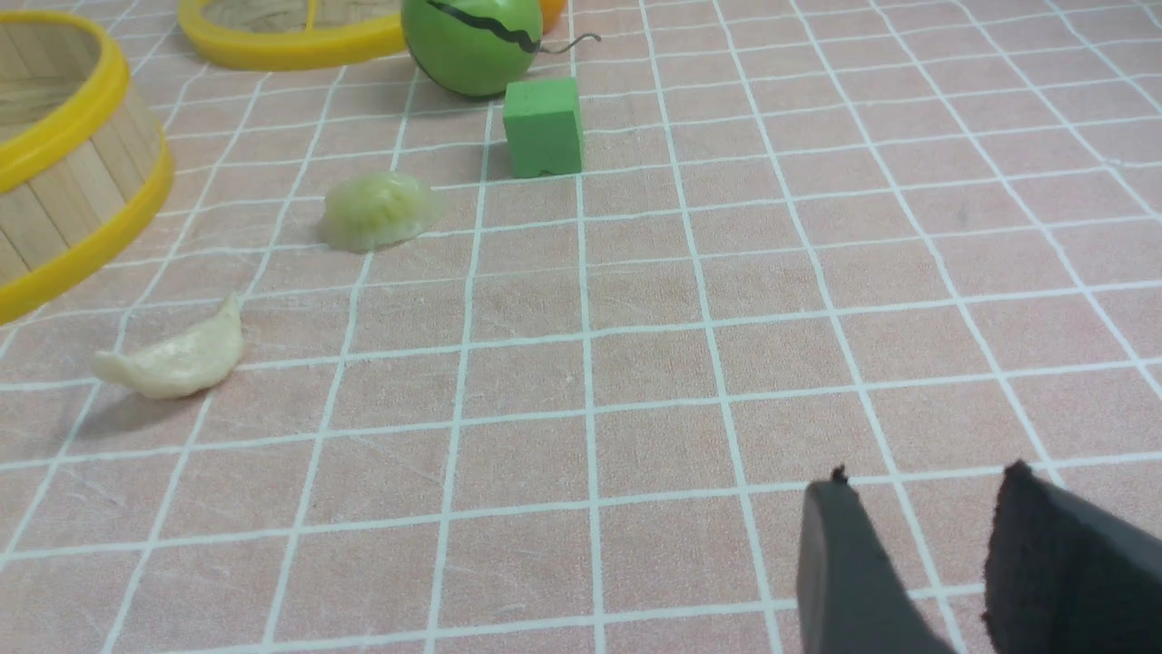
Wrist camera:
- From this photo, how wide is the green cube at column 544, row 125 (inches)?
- 1.4 inches
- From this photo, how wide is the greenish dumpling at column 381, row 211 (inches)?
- 1.3 inches
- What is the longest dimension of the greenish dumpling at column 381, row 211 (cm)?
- 5.7 centimetres
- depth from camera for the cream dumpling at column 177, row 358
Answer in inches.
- 12.1 inches
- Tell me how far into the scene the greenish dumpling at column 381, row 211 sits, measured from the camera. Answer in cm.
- 37.2 centimetres
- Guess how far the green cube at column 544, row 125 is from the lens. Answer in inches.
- 15.3 inches
